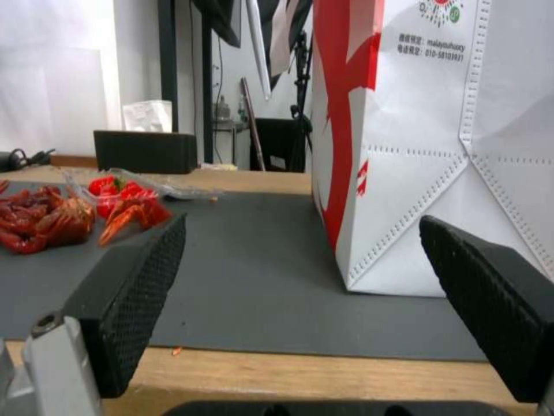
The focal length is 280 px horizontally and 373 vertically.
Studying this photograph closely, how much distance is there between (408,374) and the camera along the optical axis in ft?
0.567

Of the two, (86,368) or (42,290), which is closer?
(86,368)

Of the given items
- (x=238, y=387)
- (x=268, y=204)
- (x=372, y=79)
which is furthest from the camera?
(x=268, y=204)

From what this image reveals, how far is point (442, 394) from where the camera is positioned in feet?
0.526

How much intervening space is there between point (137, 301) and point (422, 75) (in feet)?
0.765

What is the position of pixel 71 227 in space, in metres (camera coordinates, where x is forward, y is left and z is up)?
(0.313, 0.234, -0.019)

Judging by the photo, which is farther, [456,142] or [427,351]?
[456,142]

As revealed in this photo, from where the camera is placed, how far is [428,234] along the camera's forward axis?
118 millimetres

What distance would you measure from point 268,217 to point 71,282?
0.839ft

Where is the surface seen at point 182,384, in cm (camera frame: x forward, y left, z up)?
(16.5, 5.7, -8.0)

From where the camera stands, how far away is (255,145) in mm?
2643

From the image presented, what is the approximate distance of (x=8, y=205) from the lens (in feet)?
1.068

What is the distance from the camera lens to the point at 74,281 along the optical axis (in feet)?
0.849

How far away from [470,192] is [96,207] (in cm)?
43.7

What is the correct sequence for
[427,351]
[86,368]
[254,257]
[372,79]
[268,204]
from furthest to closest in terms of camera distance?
[268,204] > [254,257] > [372,79] > [427,351] > [86,368]

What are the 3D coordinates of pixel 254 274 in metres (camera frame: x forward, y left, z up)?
(0.278, 0.023, -0.051)

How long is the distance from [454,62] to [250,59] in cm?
258.8

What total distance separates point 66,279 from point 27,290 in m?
0.027

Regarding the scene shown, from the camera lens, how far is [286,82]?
8.629 feet

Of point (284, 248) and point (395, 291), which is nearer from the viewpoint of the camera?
point (395, 291)

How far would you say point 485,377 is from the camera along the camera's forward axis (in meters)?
0.172

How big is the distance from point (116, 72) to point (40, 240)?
0.625 m

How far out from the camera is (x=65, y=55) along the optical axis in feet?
2.380
